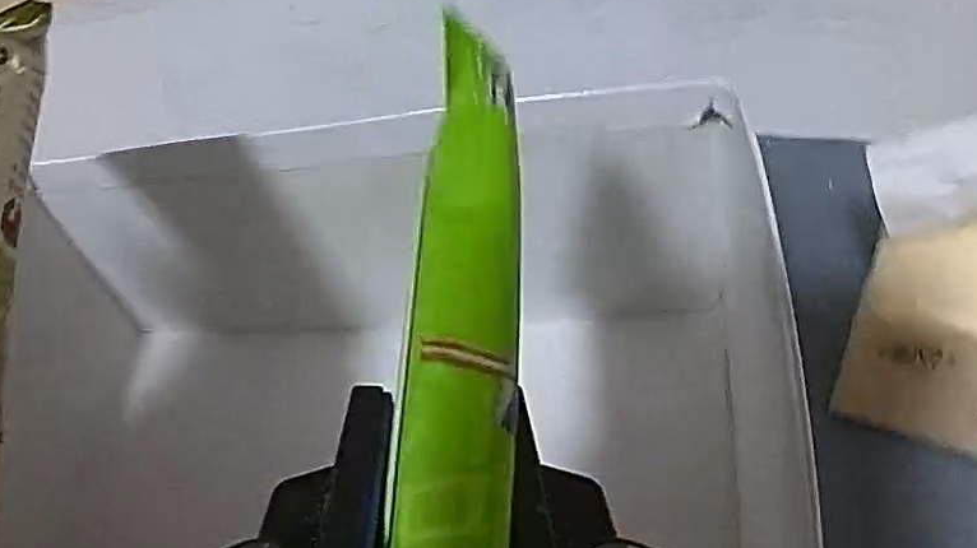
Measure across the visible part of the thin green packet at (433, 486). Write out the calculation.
Physical size ≈ 1.4 cm
Edge pixels: (388, 482), (510, 493)
Size in the image = √((510 - 388)² + (493 - 482)²) = 122 px
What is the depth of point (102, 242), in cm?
33.3
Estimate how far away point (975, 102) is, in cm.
30.5
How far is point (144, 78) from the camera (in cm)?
43.1
